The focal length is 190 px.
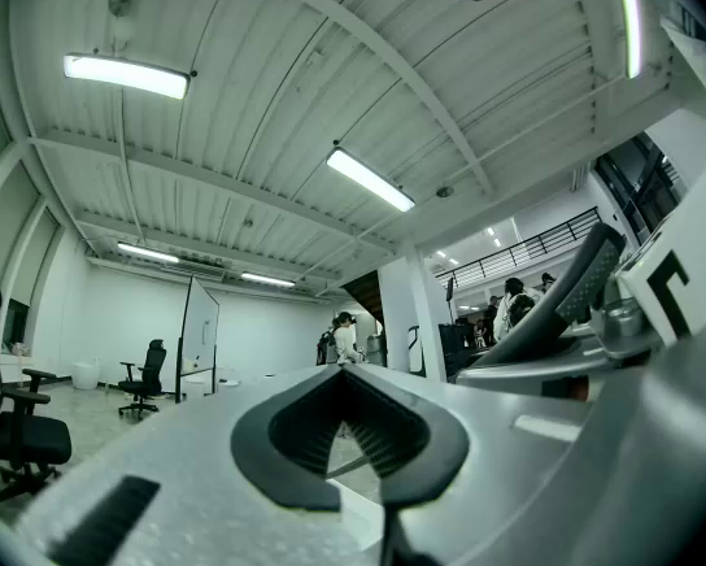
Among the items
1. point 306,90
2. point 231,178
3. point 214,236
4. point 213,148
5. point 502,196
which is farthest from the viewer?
point 214,236

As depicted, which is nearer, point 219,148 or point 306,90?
point 306,90

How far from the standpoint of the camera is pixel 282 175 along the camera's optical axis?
6.388 ft

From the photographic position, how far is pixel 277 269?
148.78 inches

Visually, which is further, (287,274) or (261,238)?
(287,274)

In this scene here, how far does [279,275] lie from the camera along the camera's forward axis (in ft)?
14.615

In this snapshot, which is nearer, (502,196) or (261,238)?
(502,196)

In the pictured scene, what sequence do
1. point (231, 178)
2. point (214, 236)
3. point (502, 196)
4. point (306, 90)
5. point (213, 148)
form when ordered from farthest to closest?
1. point (214, 236)
2. point (502, 196)
3. point (231, 178)
4. point (213, 148)
5. point (306, 90)

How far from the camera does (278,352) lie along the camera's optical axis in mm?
4670

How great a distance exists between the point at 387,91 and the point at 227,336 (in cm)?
513.0

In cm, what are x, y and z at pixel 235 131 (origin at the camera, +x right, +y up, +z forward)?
(-108.4, 141.6, 134.3)

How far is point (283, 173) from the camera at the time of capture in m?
1.914

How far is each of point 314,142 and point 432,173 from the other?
145.3 cm

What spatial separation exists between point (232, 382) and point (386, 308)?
139.06 inches

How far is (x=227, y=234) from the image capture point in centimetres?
280.7

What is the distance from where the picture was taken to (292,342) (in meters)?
4.997

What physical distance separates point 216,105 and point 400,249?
3.333 meters

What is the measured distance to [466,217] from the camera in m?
2.683

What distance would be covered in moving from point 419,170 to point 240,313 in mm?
4690

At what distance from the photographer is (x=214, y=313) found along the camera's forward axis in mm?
2281

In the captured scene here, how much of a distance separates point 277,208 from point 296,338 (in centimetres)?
385.5

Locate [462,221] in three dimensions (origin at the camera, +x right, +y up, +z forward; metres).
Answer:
(1.711, 0.933, 2.763)

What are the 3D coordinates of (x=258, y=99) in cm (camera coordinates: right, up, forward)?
(-76.0, 152.9, 112.5)
